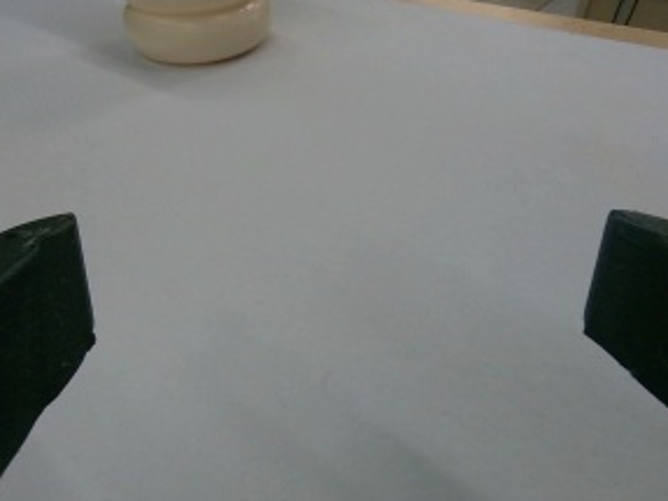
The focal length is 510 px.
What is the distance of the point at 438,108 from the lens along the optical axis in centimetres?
28.2

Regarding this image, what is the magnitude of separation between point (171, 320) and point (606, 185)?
0.189 metres

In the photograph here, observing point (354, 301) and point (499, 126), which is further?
point (499, 126)

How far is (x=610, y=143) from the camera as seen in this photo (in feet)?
0.824

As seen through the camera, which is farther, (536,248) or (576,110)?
(576,110)

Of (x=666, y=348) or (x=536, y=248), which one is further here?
(x=536, y=248)

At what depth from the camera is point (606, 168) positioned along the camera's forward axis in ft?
0.769

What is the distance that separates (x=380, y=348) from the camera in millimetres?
162

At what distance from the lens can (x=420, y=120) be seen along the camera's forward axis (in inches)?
10.71

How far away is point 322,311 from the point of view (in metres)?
0.173

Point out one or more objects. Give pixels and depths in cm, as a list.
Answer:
- holder (194, 12): 30.6 cm

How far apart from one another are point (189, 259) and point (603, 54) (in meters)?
0.298

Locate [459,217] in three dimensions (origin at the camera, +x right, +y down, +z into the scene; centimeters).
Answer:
(5.1, -1.3, 21.0)

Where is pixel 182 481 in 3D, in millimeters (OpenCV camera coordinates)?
(-39, 60, 130)

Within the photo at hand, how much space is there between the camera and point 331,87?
303 millimetres

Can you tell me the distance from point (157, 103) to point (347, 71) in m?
0.121

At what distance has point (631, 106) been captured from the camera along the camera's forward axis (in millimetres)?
279

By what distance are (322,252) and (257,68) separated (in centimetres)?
18.4
